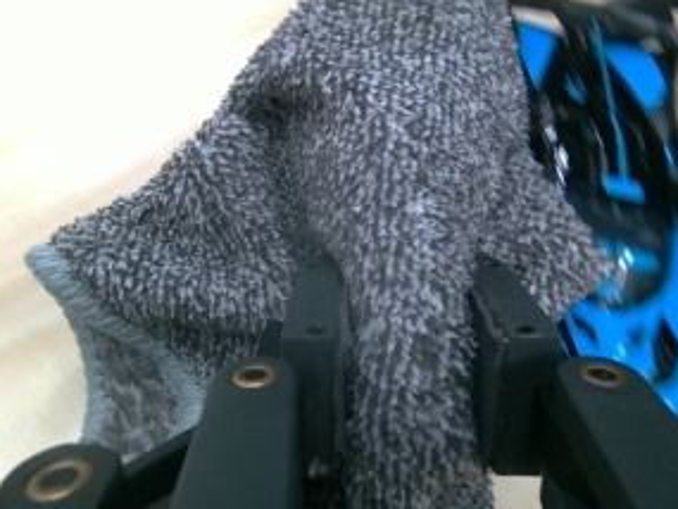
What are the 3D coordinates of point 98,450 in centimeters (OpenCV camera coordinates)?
(-2.8, 2.3, 6.0)

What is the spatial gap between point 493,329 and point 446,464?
2.1 centimetres

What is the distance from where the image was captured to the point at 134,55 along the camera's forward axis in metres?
0.20

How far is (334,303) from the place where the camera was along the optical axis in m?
0.08

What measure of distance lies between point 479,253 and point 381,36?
0.145 feet

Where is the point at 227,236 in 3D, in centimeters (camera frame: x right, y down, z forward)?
(-2.2, -0.3, 10.2)

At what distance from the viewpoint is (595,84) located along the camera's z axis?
170 millimetres

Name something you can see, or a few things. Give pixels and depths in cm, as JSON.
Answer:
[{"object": "grey terry cloth", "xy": [369, 200], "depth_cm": 8.7}]

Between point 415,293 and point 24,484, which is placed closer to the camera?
point 24,484

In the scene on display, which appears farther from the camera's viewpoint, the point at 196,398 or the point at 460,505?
the point at 196,398

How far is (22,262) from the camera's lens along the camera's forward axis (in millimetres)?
150

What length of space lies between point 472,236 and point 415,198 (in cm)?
1.4

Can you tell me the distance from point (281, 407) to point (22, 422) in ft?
0.33

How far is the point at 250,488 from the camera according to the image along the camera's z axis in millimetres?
51

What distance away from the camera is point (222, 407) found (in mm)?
63

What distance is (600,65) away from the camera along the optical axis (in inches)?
6.83

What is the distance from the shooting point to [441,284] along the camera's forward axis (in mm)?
80
